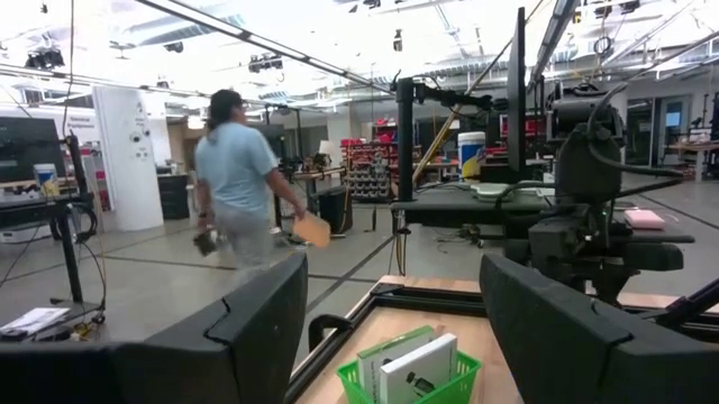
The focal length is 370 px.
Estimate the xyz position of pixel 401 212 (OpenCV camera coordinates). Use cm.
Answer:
(12.1, 2.2, 113.9)

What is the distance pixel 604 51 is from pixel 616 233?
5.20m

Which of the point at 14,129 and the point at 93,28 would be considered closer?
the point at 14,129

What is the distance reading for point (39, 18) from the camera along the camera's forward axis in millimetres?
3887

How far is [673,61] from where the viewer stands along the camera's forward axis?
458.7 centimetres

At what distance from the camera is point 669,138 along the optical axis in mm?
4750

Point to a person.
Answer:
(243, 178)

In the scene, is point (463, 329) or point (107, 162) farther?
point (107, 162)

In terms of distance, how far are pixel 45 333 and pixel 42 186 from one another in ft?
3.23

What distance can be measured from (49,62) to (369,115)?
3965 mm

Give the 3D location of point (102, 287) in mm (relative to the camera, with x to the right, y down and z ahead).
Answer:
(-2361, 749, 3270)

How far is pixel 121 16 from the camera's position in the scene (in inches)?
152.76

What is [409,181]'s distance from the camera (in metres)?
1.14

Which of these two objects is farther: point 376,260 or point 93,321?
point 376,260

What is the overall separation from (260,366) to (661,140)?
622.6cm

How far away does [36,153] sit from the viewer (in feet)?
7.68

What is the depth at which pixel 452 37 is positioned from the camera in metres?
4.49

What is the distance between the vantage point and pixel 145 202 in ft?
16.36
